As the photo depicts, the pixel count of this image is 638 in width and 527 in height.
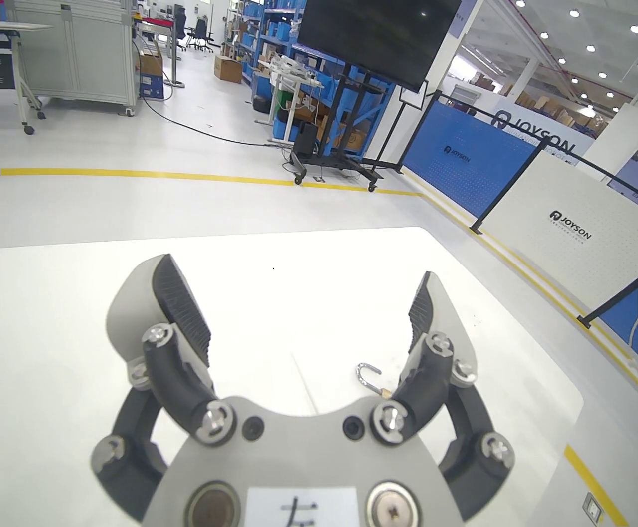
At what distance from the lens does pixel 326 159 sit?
2.584 metres

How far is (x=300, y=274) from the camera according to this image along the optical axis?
0.448 m

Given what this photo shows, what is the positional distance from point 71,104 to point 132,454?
3.383 m

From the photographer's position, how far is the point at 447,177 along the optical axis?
3054mm

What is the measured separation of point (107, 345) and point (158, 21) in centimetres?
445.4

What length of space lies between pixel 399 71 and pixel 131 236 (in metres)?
2.330

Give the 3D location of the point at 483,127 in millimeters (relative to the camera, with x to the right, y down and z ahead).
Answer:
(1999, -1576, 2621)

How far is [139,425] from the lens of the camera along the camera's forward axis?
2.70 inches

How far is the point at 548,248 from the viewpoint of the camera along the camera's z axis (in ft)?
7.432

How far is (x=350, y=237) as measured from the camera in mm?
594

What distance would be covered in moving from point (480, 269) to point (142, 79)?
417.6cm

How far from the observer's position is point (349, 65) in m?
1.863

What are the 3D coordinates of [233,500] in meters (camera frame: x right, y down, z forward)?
(-0.017, 0.051, 0.048)

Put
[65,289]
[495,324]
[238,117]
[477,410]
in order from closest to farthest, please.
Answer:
[477,410] → [65,289] → [495,324] → [238,117]

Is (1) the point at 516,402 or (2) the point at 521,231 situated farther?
(2) the point at 521,231

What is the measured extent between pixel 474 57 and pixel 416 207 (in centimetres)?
303.7

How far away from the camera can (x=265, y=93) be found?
12.468ft

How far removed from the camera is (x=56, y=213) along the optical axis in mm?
1186

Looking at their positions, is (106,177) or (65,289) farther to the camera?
(106,177)

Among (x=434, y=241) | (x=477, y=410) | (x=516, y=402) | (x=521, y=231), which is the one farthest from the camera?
(x=521, y=231)

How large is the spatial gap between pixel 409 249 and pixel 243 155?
2226mm

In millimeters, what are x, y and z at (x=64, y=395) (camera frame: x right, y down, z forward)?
(-250, 133, 220)

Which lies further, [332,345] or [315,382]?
[332,345]
